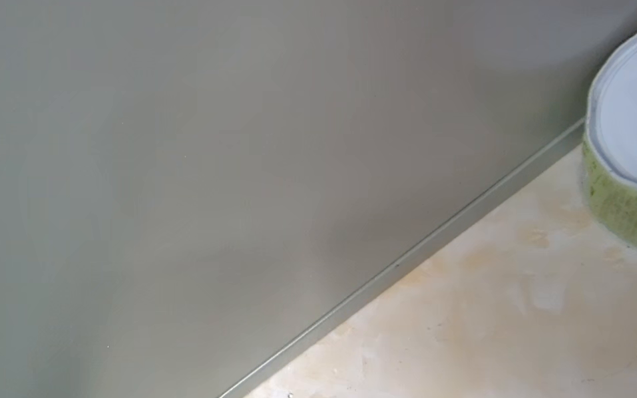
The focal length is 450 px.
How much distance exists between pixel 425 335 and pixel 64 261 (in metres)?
0.194

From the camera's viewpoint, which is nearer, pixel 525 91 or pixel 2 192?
pixel 2 192

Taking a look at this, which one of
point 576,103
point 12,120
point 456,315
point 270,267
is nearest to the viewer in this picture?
point 12,120

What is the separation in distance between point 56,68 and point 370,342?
22.2cm

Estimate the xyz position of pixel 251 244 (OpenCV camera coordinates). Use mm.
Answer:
(-26, 16, 165)

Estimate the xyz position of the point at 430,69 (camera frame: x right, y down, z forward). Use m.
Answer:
(0.032, -0.037, 0.153)

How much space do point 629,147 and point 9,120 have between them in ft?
0.670

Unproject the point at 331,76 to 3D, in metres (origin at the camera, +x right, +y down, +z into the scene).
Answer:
(0.002, -0.031, 0.128)

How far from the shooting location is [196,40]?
0.319 ft

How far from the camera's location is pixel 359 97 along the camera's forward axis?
0.464ft

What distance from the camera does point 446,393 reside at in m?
0.240

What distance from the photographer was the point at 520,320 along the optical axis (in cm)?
24.0

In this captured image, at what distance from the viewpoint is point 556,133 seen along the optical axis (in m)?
0.243

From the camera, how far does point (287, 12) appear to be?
10.7 cm

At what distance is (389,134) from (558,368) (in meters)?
0.141

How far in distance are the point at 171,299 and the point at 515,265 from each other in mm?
175

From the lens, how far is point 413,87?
15.4 cm

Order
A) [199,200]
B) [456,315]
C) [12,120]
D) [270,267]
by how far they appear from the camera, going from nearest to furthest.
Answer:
[12,120], [199,200], [270,267], [456,315]

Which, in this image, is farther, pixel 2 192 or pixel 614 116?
pixel 614 116

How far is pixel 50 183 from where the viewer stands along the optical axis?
9.8cm

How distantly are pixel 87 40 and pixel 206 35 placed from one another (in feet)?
0.084

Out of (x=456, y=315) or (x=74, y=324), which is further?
(x=456, y=315)

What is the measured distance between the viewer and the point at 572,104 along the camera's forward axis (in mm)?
228
